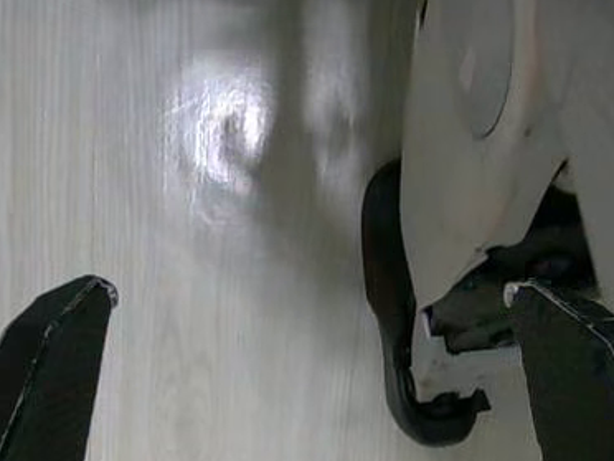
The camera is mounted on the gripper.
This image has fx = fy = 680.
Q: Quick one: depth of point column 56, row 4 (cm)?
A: 45.4 cm
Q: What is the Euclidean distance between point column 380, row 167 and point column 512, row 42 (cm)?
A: 31.6 cm
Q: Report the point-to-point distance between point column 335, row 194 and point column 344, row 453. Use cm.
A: 20.4 cm
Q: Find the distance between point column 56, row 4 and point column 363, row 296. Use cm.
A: 30.2 cm
